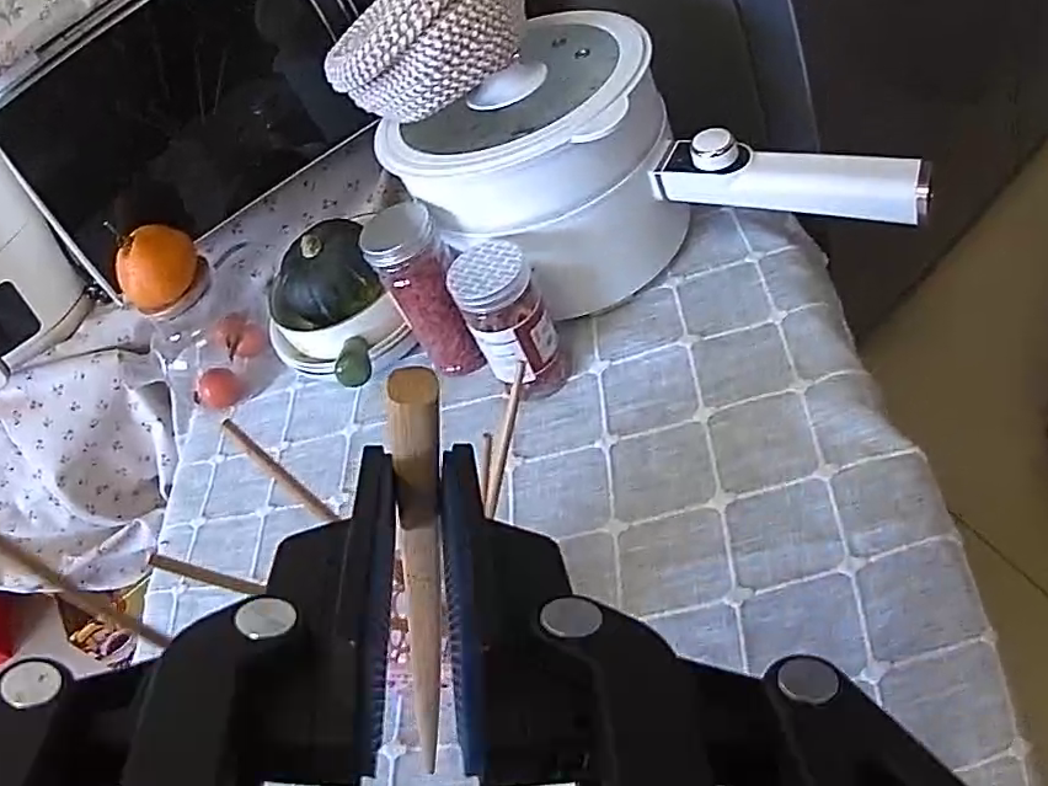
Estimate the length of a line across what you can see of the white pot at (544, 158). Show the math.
True span ≈ 19.2 cm
Edge pixels: (455, 244), (662, 102)
Span in the image = sqrt((662 - 455)^2 + (244 - 102)^2) = 251 px
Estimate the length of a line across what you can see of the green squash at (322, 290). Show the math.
True span ≈ 8.8 cm
Edge pixels: (301, 235), (335, 324)
Span in the image = sqrt((335 - 301)^2 + (324 - 235)^2) = 95 px
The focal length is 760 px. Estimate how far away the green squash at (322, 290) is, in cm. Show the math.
Distance from the camera = focal length * true span / span in the image = 760 * 8.8 / 95 = 70.4 cm
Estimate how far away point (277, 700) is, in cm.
7.2
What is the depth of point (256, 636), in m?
0.08
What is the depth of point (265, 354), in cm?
77.8
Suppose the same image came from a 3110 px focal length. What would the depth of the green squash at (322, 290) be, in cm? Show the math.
Distance from the camera = focal length * true span / span in the image = 3110 * 8.8 / 95 = 288.1 cm
